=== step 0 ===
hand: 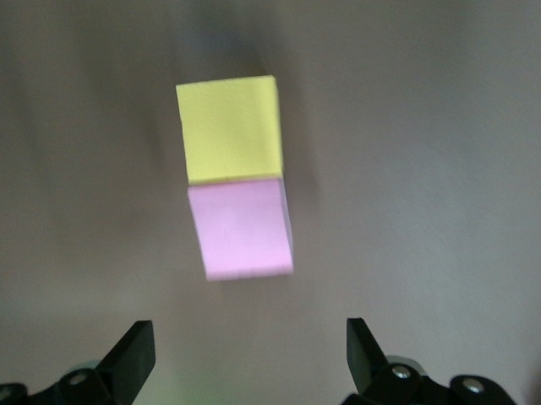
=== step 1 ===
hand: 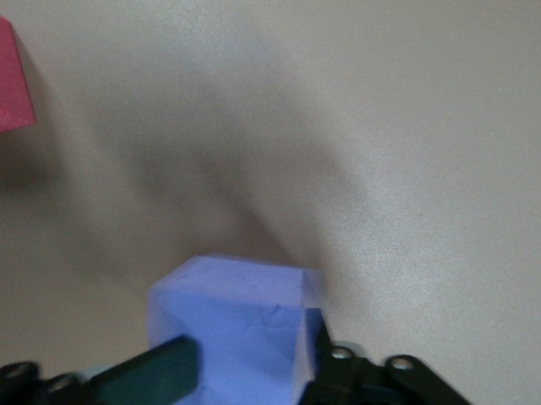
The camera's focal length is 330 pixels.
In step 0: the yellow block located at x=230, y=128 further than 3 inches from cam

yes

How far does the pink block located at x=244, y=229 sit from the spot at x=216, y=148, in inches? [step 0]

2.2

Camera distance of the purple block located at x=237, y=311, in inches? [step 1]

4.8

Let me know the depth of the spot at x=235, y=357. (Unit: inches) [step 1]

4.8

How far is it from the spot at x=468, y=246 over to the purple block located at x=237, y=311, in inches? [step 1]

5.0

